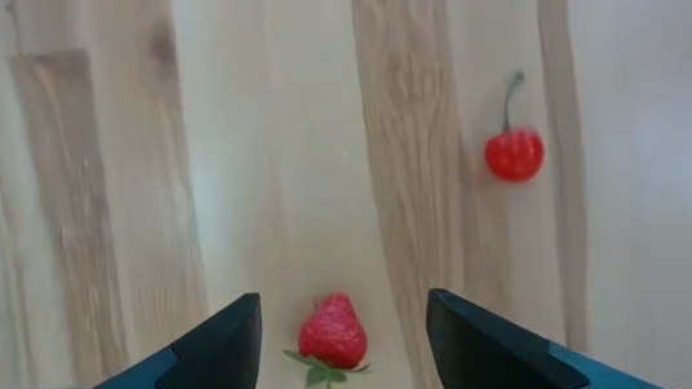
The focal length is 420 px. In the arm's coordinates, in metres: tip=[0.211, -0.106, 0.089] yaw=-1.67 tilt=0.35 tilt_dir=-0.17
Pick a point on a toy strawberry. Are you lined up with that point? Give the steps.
Toy strawberry: pixel (332, 332)
Spot straight below the gripper: (319, 275)
Offset right in the picture: about 0.006 m
Offset up in the picture: about -0.026 m
Picture right, in the arm's axes = (cos(yaw), sin(yaw)) = (cos(-1.67), sin(-1.67)) = (-0.099, -0.995)
Picture up, in the arm's axes = (-sin(yaw), cos(yaw)) = (0.995, -0.099)
Move = offset right * picture right + offset up * picture up = 0.006 * (-0.099, -0.995) + (-0.026) * (0.995, -0.099) = (-0.026, -0.003) m
Goal = tip + move = (0.211, -0.106) + (-0.026, -0.003) = (0.185, -0.109) m
Length of the move = sqrt((-0.026)^2 + (-0.003)^2) = 0.026 m
Lined up (within 0.02 m)? 0.026 >= 0.02, so no
